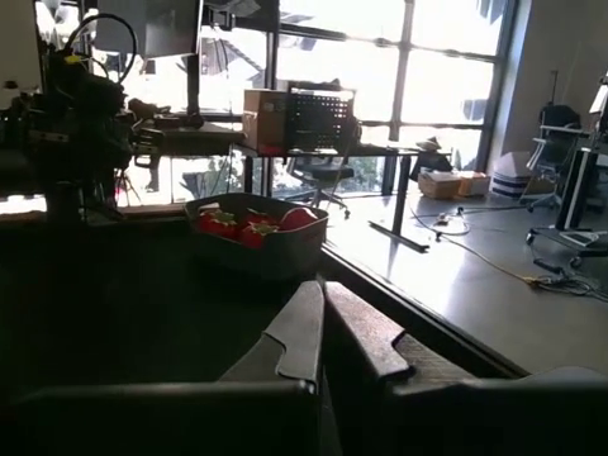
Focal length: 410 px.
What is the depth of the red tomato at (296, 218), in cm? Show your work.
Actual size ≈ 4.8 cm
Opposite edges: (281, 222), (313, 214)
Apparent size = sqrt((313 - 281)^2 + (222 - 214)^2) = 33 px
Depth = focal length * actual size / apparent size = 410 * 4.8 / 33 = 59.6 cm
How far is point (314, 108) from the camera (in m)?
2.542
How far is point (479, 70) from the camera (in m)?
4.843
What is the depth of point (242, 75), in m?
3.612
